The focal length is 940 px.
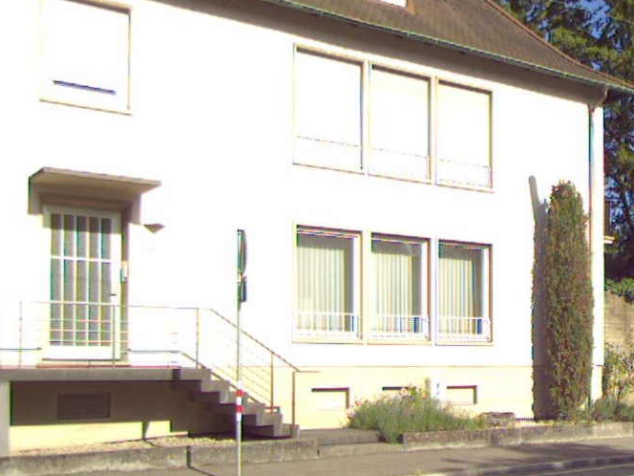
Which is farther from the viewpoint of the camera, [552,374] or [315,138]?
[552,374]

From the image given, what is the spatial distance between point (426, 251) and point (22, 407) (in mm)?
7847

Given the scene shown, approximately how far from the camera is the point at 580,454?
47.5ft

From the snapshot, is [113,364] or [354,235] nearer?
[113,364]

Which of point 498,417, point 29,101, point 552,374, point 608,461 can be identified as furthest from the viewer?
point 552,374

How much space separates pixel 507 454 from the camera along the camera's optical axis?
14.5 m

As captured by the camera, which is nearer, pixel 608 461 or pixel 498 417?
pixel 608 461

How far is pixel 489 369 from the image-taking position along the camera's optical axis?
1927cm

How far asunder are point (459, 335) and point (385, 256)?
213 cm

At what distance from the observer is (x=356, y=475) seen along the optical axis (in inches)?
493

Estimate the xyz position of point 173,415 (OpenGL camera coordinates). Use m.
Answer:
(-2.33, -2.84, -16.07)

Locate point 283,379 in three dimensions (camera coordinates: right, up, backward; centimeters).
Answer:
(-58, -243, -1701)

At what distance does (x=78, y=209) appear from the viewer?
15961 millimetres

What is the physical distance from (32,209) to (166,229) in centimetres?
203

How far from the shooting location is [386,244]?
19010 millimetres

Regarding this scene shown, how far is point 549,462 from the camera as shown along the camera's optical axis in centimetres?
1394

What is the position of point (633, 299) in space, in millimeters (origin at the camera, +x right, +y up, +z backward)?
(7894, -1427, -22661)

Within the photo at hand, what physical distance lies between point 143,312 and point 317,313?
345cm

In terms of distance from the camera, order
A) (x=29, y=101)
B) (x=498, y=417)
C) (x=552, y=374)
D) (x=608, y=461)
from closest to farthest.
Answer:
(x=608, y=461), (x=29, y=101), (x=498, y=417), (x=552, y=374)

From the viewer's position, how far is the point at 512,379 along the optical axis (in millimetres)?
19514

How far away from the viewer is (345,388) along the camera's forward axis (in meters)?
17.6

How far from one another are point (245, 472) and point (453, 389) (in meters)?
7.02

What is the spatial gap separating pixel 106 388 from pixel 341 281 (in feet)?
16.1
